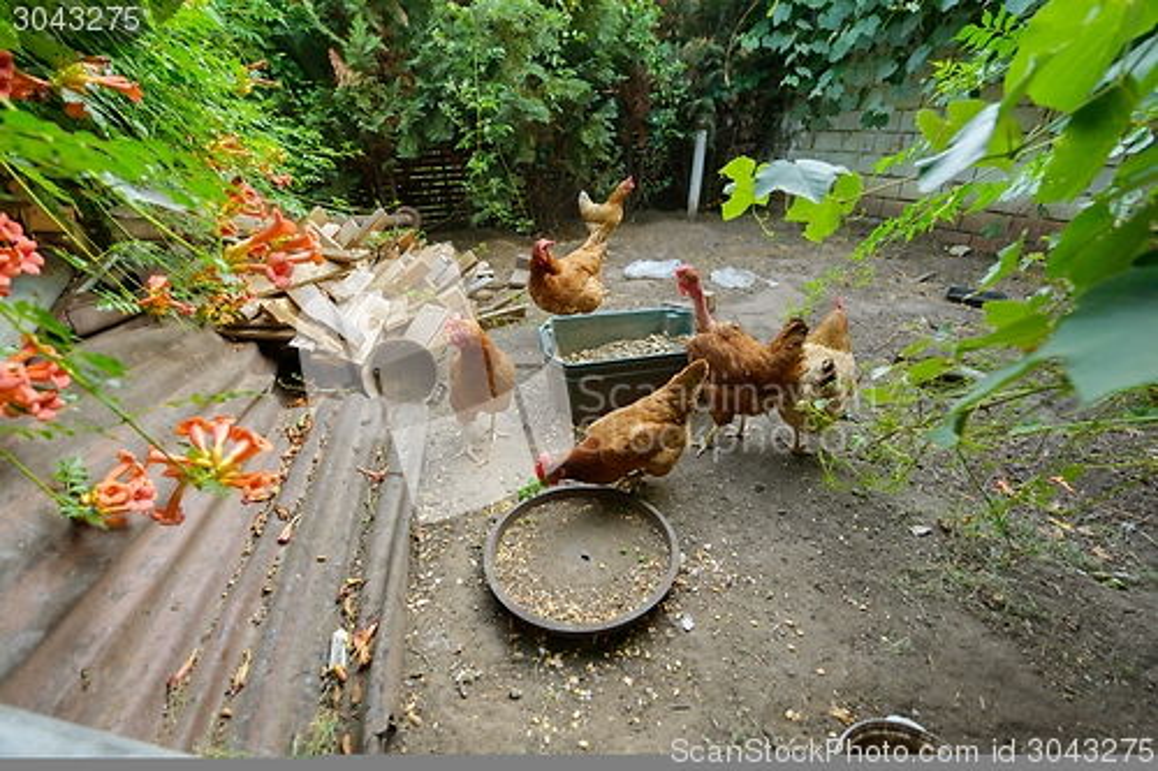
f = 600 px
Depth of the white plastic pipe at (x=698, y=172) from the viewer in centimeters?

From the lens, the white plastic pipe at (x=698, y=172) is about 432 cm away.

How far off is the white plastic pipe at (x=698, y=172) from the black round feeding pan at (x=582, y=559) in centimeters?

As the crow flies, the black round feeding pan at (x=582, y=559) to the white plastic pipe at (x=698, y=172) is 356 cm.

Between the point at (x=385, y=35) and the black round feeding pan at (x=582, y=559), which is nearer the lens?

Comparing the black round feeding pan at (x=582, y=559) with the point at (x=385, y=35), the nearer to the camera is the black round feeding pan at (x=582, y=559).

